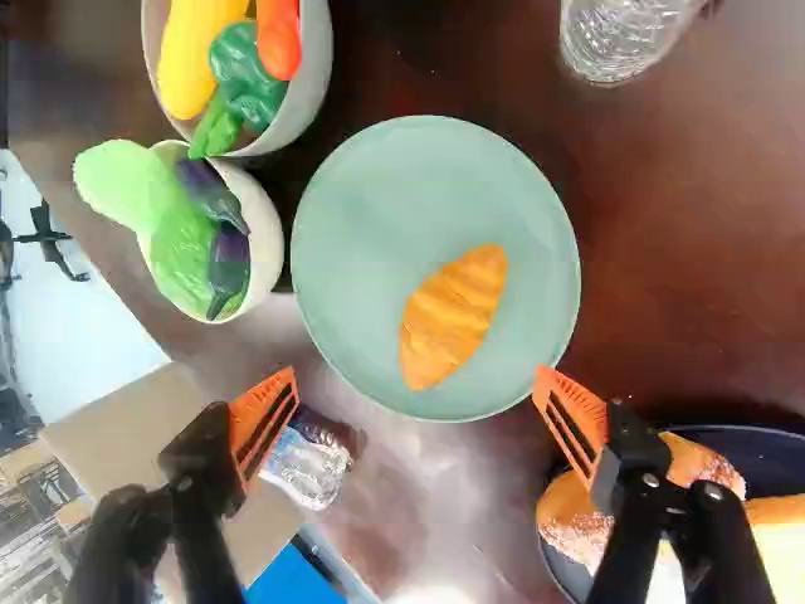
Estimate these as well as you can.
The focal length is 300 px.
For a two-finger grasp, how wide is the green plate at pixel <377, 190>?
9.9 in

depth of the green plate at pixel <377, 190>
9.9 in

